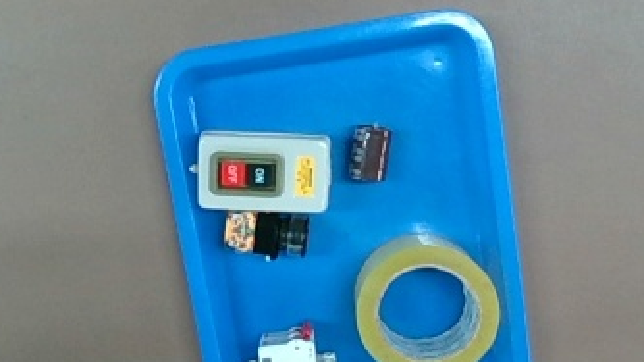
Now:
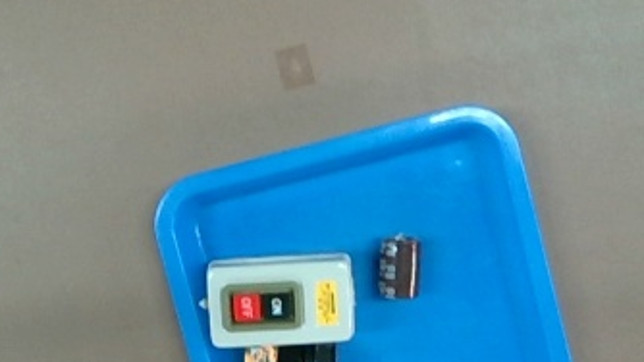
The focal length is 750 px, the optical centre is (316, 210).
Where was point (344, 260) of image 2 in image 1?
[324, 140]
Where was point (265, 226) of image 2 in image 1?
[255, 105]
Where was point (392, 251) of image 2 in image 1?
[364, 137]
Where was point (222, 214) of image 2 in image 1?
[217, 90]
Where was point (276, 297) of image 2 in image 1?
[260, 167]
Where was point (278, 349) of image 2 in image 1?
[257, 216]
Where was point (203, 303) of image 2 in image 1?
[193, 168]
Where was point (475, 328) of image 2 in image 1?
[436, 216]
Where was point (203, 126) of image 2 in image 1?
[206, 6]
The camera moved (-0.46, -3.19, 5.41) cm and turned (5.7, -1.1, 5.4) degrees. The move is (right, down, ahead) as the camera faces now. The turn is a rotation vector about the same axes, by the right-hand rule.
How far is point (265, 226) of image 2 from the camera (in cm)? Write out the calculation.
Same point in image 1: (255, 105)
Lens distortion: small
With the camera's turn undone = (255, 105) rotated by (-5.7, 1.1, -5.4) degrees = (264, 186)
Shift in y = 186 - 226 = -40 px
Pixels from centre = 186 - 210 = -24 px
Depth = (focal length * move down - pixels from centre * move ahead) / shift = (750 * (-3.19) - (-24) * 5.41) / (-40) = (-2392.5 - (-129.84)) / (-40) = -2262.66 / (-40) = 56.6 cm
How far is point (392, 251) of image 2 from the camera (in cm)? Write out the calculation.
Same point in image 1: (364, 137)
Lens distortion: small
With the camera's turn undone = (364, 137) rotated by (-5.7, 1.1, -5.4) degrees = (375, 207)
Shift in y = 207 - 251 = -44 px
Pixels from centre = 207 - 210 = -3 px
Depth = (focal length * move down - pixels from centre * move ahead) / shift = (750 * (-3.19) - (-3) * 5.41) / (-44) = (-2392.5 - (-16.23)) / (-44) = -2376.27 / (-44) = 54.0 cm
